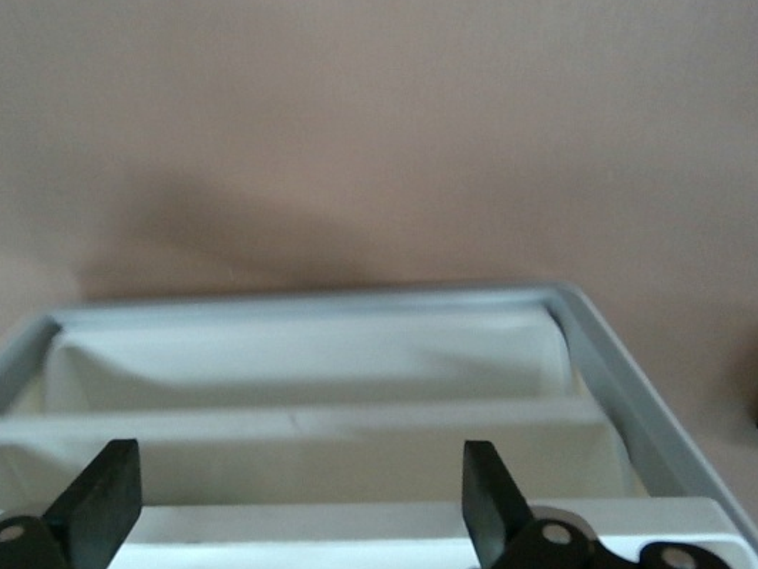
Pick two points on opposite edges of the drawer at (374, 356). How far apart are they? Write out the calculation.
True size ≈ 25.5 cm
Opposite edges: (46, 367), (565, 350)
Apparent size = √((565 − 46)² + (367 − 350)²) = 519 px
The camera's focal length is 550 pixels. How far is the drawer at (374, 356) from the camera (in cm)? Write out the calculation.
Distance from the camera = focal length × true size ÷ apparent size = 550 × 25.5 ÷ 519 = 27.0 cm
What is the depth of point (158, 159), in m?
0.27
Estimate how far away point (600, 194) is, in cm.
26.1
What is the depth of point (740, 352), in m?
0.30
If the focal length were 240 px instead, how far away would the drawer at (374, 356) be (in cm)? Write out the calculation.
Distance from the camera = focal length × true size ÷ apparent size = 240 × 25.5 ÷ 519 = 11.8 cm
